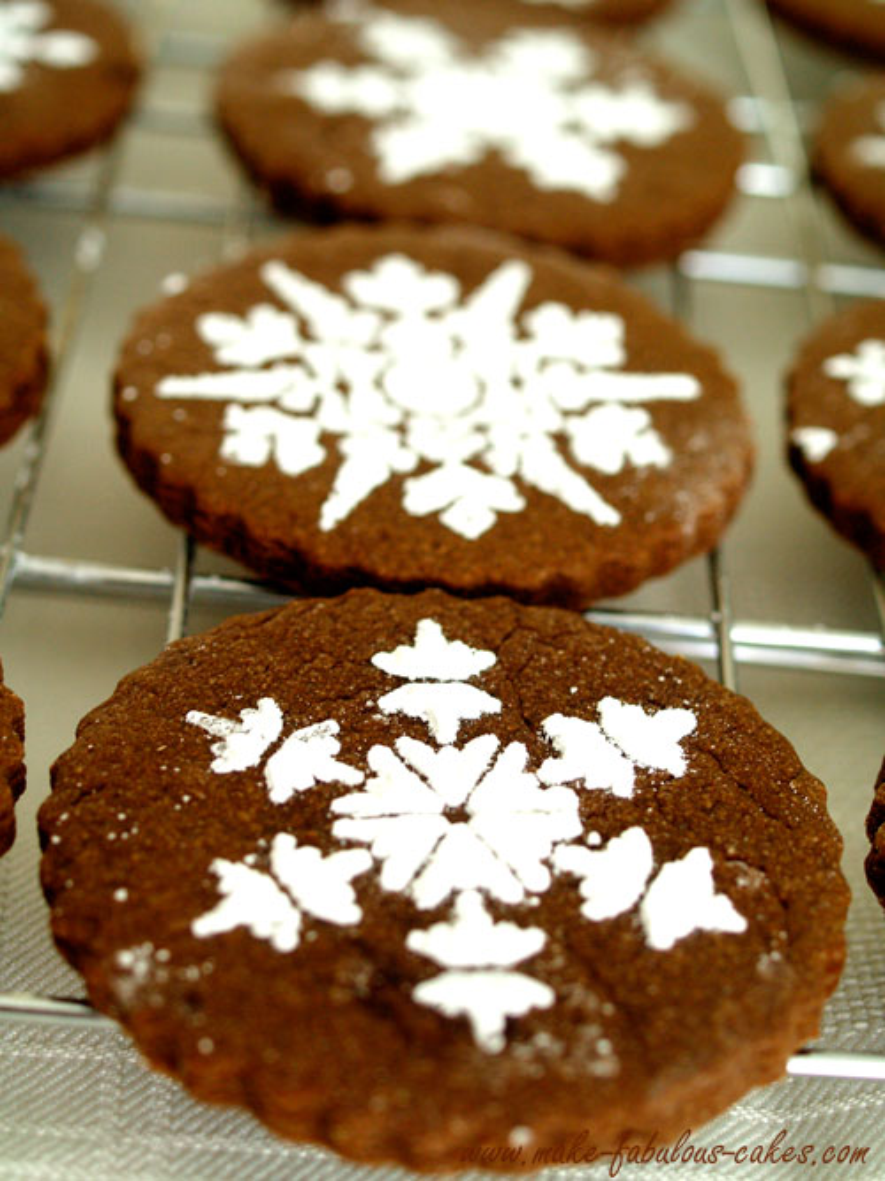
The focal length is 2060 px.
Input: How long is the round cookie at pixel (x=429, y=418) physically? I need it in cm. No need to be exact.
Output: 7
